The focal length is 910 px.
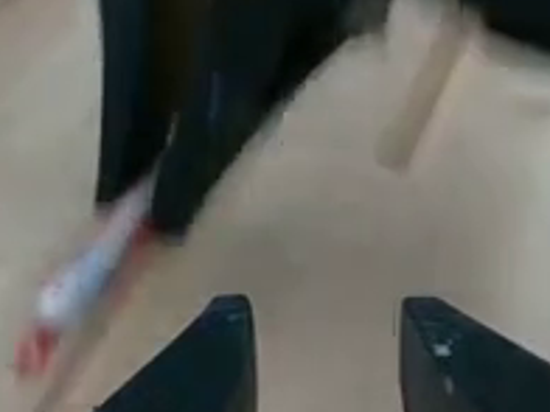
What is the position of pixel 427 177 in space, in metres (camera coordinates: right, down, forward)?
(0.045, -0.009, 0.273)

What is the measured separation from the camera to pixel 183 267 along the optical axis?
0.833ft

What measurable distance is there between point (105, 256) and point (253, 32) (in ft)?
0.273

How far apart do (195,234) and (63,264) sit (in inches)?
1.50

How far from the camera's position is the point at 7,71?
12.29 inches

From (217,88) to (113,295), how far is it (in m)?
0.068

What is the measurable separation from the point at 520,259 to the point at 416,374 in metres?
0.165

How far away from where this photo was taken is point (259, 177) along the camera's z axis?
0.903 feet

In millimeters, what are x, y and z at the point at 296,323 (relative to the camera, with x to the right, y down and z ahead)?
(5, 31, 240)

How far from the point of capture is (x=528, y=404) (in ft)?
0.253

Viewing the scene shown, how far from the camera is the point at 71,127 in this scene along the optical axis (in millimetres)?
293

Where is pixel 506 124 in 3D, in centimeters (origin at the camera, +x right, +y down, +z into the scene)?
(7.2, -2.6, 28.7)

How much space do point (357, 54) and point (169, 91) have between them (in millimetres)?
102

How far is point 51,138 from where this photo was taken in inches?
11.37

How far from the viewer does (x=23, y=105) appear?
0.983ft

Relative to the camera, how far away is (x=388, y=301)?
0.801 feet

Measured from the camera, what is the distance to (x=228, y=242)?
0.849ft
